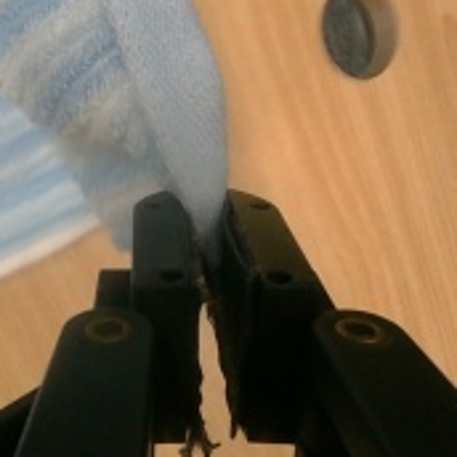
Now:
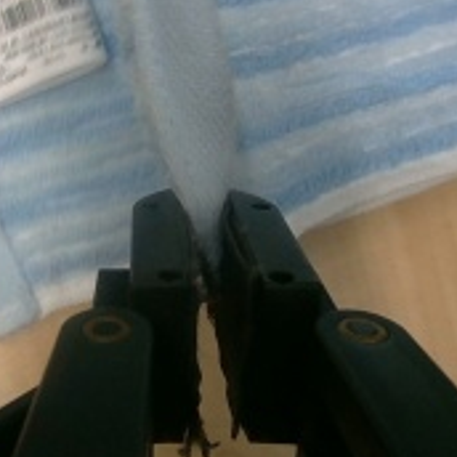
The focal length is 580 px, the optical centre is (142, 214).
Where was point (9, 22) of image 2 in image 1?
out of view
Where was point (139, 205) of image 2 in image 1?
on the gripper
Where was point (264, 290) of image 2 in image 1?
on the gripper
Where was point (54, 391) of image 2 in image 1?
on the gripper
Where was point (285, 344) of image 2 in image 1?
on the gripper
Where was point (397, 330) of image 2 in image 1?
on the gripper
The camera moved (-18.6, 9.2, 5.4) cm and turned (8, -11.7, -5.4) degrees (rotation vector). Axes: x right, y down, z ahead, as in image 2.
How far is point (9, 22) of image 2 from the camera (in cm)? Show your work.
Same point in image 1: out of view, so can't triangulate
Estimated depth ≈ 15.2 cm
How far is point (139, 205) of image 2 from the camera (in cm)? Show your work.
Same point in image 1: it moves with the camera, so can't triangulate
Estimated depth ≈ 10.5 cm
